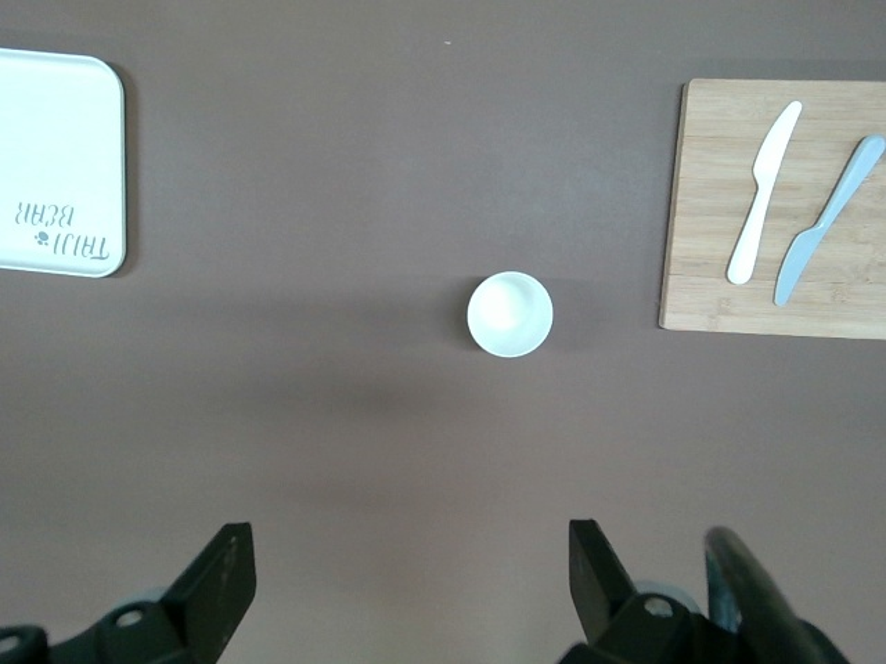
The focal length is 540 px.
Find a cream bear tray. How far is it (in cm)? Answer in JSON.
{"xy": [56, 161], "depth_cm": 55.4}
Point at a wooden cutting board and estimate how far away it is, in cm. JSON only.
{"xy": [777, 206], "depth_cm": 51.0}
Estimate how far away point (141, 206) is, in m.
0.56
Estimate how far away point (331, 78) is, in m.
0.53
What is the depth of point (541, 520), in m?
0.59
